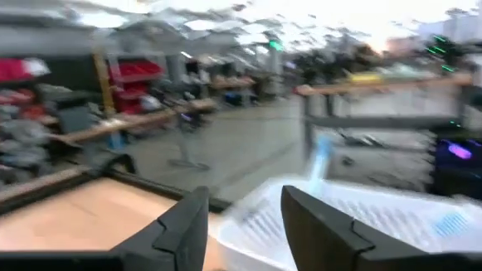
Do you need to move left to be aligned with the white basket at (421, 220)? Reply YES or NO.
NO.
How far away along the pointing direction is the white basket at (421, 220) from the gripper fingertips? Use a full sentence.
The fingertips would draw level with the white basket at (421, 220) after a forward move of 10.9 cm.
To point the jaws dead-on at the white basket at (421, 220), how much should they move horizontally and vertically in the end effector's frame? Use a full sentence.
The gripper should go 17.6 cm to the right and 9.0 cm down.
